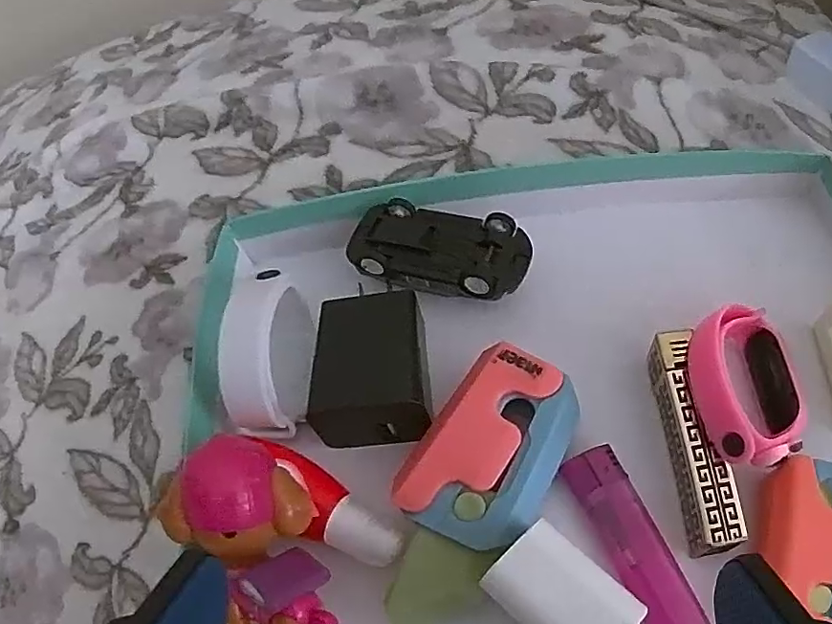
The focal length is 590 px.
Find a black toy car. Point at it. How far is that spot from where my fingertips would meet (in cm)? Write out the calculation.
Where the fingertips would meet: pixel (471, 545), depth ≈ 12.9 cm
Black toy car: pixel (426, 250), depth ≈ 22.7 cm
Forward = object depth − fingertip depth = 22.7 − 12.9 = 9.8 cm
Right of the fingertips ≈ -1.7 cm
Down from the fingertips ≈ -8.8 cm
Total distance = √(forward² + right² + down²) = √(9.8² + (-1.7)² + (-8.8)²) = 13.3 cm
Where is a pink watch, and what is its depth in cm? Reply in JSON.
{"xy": [745, 440], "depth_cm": 17.1}
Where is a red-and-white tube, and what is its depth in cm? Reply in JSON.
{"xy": [341, 522], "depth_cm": 18.8}
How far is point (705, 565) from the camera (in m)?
0.187
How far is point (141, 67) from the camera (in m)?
0.388
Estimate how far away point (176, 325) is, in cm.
25.9
